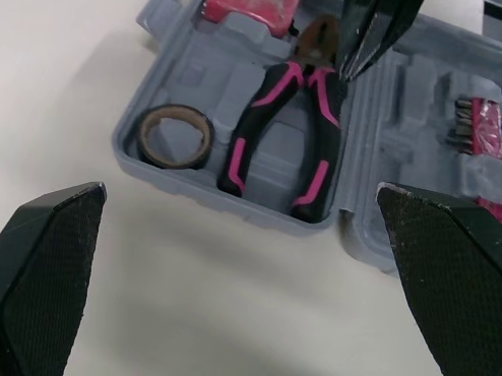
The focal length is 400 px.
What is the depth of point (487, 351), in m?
0.064
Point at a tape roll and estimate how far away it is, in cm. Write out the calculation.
Location: (186, 114)
Endpoints: (137, 137), (212, 137)
Apparent size = 212 - 137 = 75 px
Actual size ≈ 4.1 cm
Depth = focal length · actual size / apparent size = 400 · 4.1 / 75 = 21.9 cm
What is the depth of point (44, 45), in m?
0.258
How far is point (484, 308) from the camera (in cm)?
6.4
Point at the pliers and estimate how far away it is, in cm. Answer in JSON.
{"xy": [310, 73], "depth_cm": 25.2}
